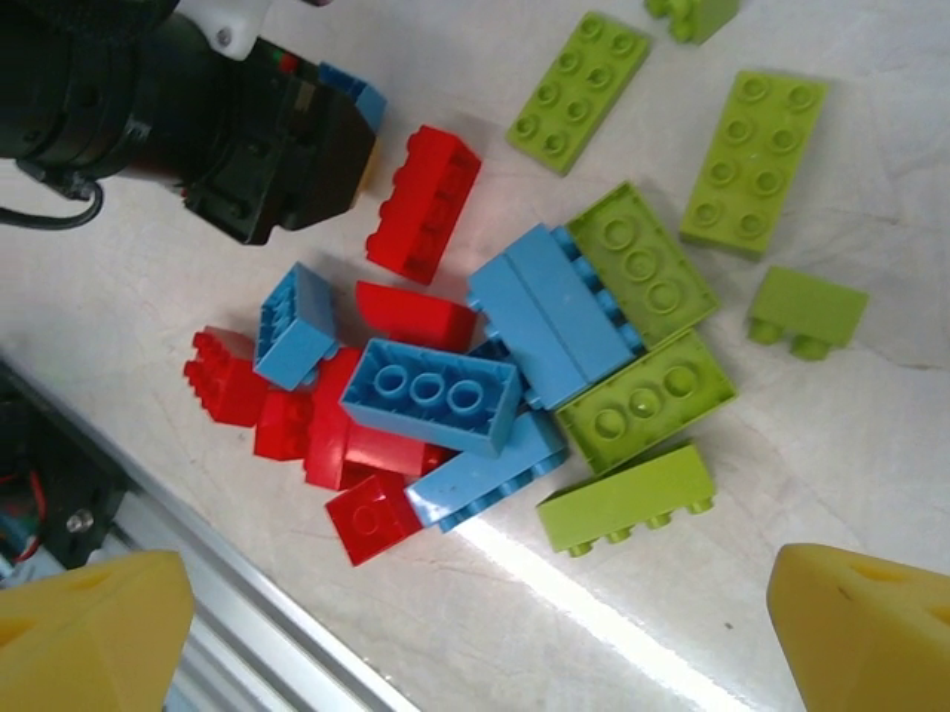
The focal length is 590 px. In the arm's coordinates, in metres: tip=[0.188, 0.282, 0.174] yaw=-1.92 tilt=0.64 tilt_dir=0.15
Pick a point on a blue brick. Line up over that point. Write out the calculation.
Blue brick: at (469, 482)
Spot straight below the gripper: (596, 481)
Offset right in the picture ≈ -0.051 m
Offset up in the picture ≈ -0.001 m
Picture right, in the arm's axes = (cos(yaw), sin(yaw)) = (cos(-1.92), sin(-1.92)) = (-0.342, -0.940)
Picture up, in the arm's axes = (-sin(yaw), cos(yaw)) = (0.940, -0.342)
Move = offset right · picture right + offset up · picture up = -0.051 · (-0.342, -0.940) + (-0.001) · (0.940, -0.342) = (0.017, 0.048) m
Goal = tip + move = (0.188, 0.282) + (0.017, 0.048) = (0.205, 0.330) m
Distance to move = √(0.017² + 0.048²) = 0.051 m
Lined up before moving (within 0.02 m)? 0.051 ≥ 0.02, so no
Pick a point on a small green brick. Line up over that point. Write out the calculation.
Small green brick: at (604, 52)
Spot straight below the gripper: (596, 481)
Offset right in the picture ≈ 0.007 m
Offset up in the picture ≈ 0.178 m
Picture right, in the arm's axes = (cos(yaw), sin(yaw)) = (cos(-1.92), sin(-1.92)) = (-0.342, -0.940)
Picture up, in the arm's axes = (-sin(yaw), cos(yaw)) = (0.940, -0.342)
Move = offset right · picture right + offset up · picture up = 0.007 · (-0.342, -0.940) + 0.178 · (0.940, -0.342) = (0.165, -0.067) m
Goal = tip + move = (0.188, 0.282) + (0.165, -0.067) = (0.353, 0.215) m
Distance to move = √(0.165² + (-0.067)²) = 0.178 m
Lined up before moving (within 0.02 m)? 0.178 ≥ 0.02, so no
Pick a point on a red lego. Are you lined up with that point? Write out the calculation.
Red lego: at (434, 181)
Spot straight below the gripper: (596, 481)
Offset right in the picture ≈ -0.064 m
Offset up in the picture ≈ 0.124 m
Picture right, in the arm's axes = (cos(yaw), sin(yaw)) = (cos(-1.92), sin(-1.92)) = (-0.342, -0.940)
Picture up, in the arm's axes = (-sin(yaw), cos(yaw)) = (0.940, -0.342)
Move = offset right · picture right + offset up · picture up = -0.064 · (-0.342, -0.940) + 0.124 · (0.940, -0.342) = (0.138, 0.018) m
Goal = tip + move = (0.188, 0.282) + (0.138, 0.018) = (0.326, 0.300) m
Distance to move = √(0.138² + 0.018²) = 0.139 m
Lined up (within 0.02 m)? 0.139 ≥ 0.02, so no
